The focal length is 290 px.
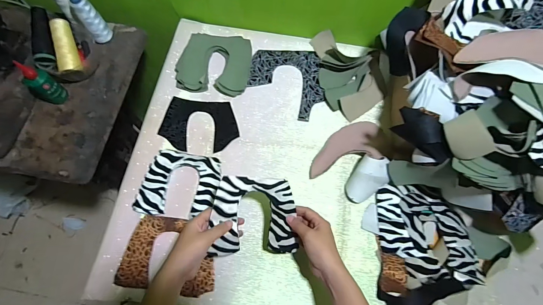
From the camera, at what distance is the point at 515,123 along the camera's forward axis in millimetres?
417

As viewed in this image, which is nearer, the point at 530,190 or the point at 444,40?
the point at 530,190

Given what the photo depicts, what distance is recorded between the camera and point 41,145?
1.962 ft

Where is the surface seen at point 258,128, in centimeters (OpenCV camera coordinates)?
(-2.7, -5.1, 62.0)

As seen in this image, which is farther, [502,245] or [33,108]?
[33,108]

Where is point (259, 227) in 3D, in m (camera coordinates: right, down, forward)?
(-0.023, 0.142, 0.556)

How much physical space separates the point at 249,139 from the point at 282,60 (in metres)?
0.206

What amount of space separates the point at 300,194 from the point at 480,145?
0.978 ft

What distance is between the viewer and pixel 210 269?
1.730 ft

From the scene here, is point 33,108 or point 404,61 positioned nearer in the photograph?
point 404,61

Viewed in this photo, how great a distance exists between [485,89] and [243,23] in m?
0.510

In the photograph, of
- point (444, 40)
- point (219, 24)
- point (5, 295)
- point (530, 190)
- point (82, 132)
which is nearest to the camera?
point (530, 190)

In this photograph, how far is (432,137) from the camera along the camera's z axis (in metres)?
0.462

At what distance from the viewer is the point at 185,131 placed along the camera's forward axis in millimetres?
613

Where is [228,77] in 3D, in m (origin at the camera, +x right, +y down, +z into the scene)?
(-0.094, -0.164, 0.640)

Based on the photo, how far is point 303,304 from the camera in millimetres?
509

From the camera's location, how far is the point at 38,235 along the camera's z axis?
1.210 metres

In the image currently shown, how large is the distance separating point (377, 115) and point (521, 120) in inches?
9.86

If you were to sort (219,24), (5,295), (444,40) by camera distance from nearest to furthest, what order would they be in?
(444,40) → (219,24) → (5,295)

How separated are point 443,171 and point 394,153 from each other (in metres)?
0.116

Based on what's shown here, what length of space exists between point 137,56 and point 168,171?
310mm

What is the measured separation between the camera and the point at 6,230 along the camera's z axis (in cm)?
120.8

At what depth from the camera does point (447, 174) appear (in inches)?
18.32
